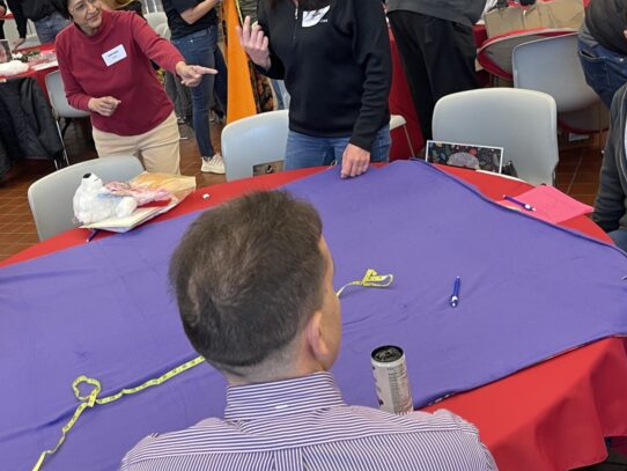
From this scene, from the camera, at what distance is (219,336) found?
43.5 inches

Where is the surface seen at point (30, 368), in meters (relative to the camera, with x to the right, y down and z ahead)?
(-0.64, 0.30, 1.79)

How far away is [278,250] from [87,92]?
9.27 ft

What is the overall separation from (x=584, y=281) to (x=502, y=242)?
259 mm

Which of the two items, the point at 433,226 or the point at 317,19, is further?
the point at 317,19

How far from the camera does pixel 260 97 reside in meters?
5.64

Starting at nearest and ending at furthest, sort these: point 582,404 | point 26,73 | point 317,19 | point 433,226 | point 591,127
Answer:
point 582,404
point 433,226
point 317,19
point 591,127
point 26,73

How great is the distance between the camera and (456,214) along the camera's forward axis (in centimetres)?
223

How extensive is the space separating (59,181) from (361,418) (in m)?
2.08

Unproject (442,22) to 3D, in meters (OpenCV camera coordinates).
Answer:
(0.59, -0.98, 3.78)

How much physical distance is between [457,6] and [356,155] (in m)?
1.50

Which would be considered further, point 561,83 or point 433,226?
point 561,83

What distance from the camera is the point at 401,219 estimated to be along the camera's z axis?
2258 mm

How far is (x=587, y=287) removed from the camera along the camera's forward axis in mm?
1807

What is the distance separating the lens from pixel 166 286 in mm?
2080

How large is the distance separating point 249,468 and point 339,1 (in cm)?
195

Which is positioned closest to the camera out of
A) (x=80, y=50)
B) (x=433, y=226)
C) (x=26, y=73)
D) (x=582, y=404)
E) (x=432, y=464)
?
(x=432, y=464)

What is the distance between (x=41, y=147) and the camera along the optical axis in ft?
18.3

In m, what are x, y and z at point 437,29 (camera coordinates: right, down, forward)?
(0.57, -0.95, 3.79)

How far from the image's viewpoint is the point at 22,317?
202cm

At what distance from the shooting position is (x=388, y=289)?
1905 millimetres

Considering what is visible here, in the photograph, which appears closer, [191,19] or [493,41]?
[493,41]

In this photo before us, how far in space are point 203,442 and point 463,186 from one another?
1.50 m
